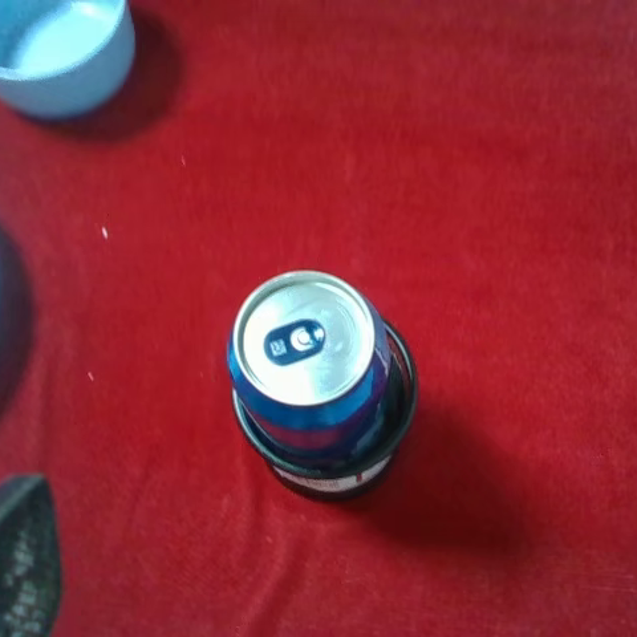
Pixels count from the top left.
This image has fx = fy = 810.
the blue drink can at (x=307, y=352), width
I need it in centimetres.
6.3
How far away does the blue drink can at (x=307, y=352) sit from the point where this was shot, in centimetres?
30.3
